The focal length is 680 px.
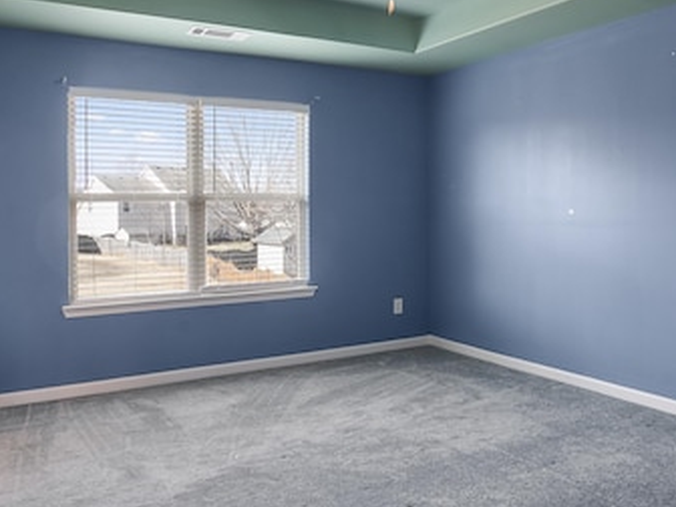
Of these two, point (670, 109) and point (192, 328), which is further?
point (192, 328)

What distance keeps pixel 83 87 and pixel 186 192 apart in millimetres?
974

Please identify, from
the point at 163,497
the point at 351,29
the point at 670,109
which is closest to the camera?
the point at 163,497

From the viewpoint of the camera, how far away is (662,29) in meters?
3.88

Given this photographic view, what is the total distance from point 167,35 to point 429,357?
10.2 feet

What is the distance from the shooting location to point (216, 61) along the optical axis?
15.8 ft

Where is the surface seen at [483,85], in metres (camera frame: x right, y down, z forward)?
(1.15, -1.32, 5.20)

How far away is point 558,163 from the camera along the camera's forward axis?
4.65m

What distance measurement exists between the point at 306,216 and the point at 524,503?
118 inches

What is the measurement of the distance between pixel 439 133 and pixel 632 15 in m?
1.98

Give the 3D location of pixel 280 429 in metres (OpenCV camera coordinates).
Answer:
(-0.31, 0.96, 3.81)

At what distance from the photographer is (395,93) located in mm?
5625

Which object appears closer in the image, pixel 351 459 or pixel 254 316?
pixel 351 459

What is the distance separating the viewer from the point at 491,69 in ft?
16.8

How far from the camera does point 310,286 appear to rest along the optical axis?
211 inches

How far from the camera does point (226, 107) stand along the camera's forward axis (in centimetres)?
495

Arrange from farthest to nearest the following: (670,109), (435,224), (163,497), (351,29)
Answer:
(435,224), (351,29), (670,109), (163,497)

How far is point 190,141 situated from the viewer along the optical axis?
4.83 meters

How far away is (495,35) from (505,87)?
65cm

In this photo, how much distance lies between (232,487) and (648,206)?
2880 mm

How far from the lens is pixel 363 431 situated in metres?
3.75

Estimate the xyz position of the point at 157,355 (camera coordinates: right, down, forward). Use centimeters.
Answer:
(-124, 69, 476)

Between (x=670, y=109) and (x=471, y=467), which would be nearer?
(x=471, y=467)
